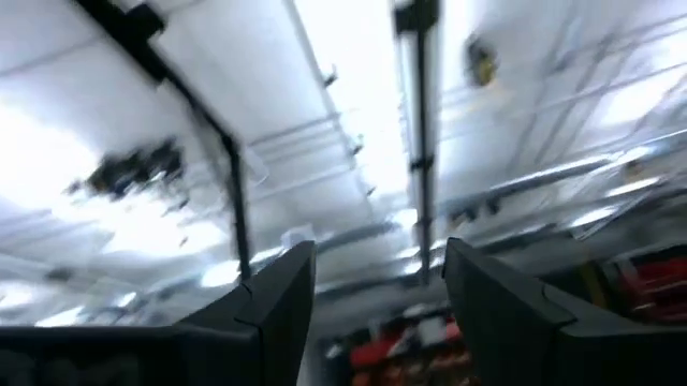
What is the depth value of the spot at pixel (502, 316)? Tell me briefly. About 7.3 centimeters from the camera.
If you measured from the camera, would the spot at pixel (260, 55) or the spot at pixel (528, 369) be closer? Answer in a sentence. The closer one is the spot at pixel (528, 369).
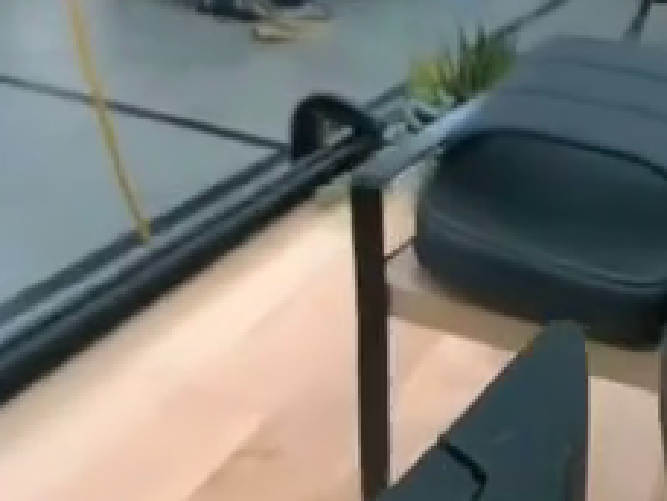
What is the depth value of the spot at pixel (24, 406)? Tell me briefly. About 49.8 centimeters from the camera.
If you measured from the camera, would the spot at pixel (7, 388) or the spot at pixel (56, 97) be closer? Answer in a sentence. The closer one is the spot at pixel (7, 388).
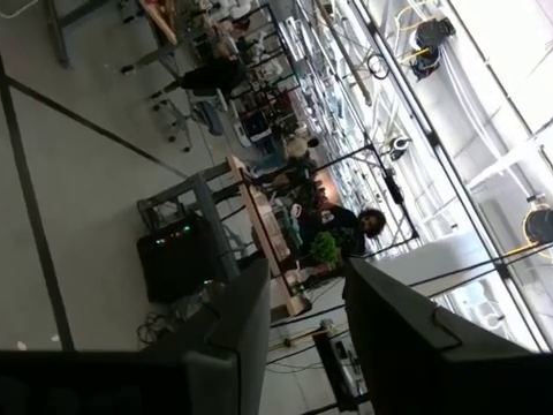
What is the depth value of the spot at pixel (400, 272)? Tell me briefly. About 330.6 centimeters from the camera.
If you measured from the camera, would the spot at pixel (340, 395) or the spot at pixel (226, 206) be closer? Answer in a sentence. The closer one is the spot at pixel (340, 395).
